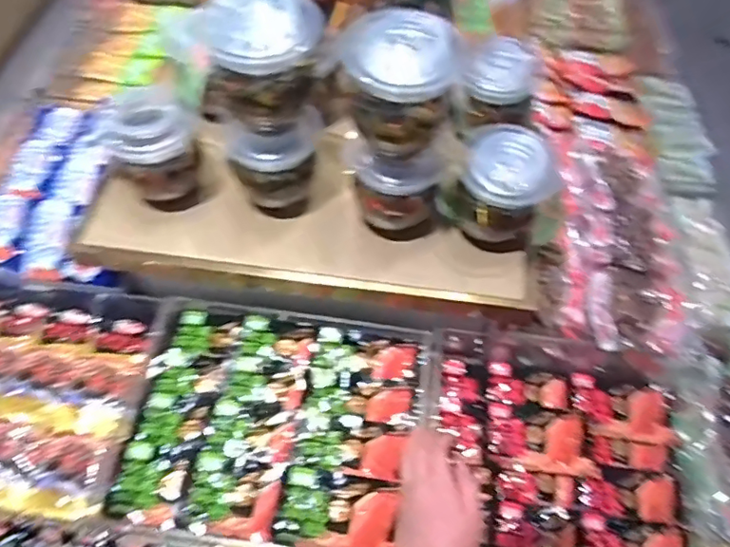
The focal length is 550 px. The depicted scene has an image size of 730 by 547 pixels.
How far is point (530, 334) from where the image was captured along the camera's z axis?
62.3 cm

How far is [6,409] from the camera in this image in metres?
0.56

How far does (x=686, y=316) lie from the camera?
0.60 meters

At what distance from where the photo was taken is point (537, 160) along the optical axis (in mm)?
519

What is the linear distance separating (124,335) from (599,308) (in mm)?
533

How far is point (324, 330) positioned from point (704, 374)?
1.793 feet

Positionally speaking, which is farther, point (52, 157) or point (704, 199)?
point (704, 199)

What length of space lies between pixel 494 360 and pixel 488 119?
28.3 cm

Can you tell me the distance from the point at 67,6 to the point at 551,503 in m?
2.23

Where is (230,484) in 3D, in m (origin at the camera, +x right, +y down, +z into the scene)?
(-0.127, 0.200, 0.519)

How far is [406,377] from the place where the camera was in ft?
1.94

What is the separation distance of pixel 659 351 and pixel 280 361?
407mm

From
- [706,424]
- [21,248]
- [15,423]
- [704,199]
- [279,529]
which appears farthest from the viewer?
[704,199]

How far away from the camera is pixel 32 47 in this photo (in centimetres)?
199.9

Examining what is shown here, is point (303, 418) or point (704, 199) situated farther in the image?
point (704, 199)

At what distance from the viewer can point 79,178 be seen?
0.69 metres

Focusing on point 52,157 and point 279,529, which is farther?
point 52,157

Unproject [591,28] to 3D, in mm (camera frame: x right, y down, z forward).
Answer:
(415, -448, 1006)

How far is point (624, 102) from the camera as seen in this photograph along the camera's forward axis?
819 millimetres

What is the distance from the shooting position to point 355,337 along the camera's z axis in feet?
2.02

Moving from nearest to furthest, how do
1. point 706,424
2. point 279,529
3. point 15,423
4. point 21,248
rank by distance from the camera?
point 279,529 < point 15,423 < point 21,248 < point 706,424

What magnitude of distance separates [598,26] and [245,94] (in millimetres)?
783

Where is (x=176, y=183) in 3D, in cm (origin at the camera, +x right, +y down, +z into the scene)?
(-19.1, -9.1, 55.5)
